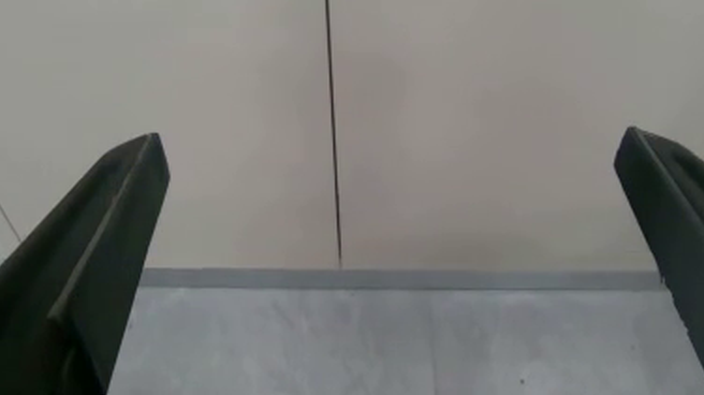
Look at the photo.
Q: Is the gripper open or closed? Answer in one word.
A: Open
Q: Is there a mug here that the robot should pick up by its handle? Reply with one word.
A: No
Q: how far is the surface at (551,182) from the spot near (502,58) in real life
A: Around 17.4 cm
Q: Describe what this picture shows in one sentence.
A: Two dark gripper fingers stand apart at the left and right edges, in front of plain off-white panels with a dark vertical seam, with a grey strip and a lighter grey surface below them.
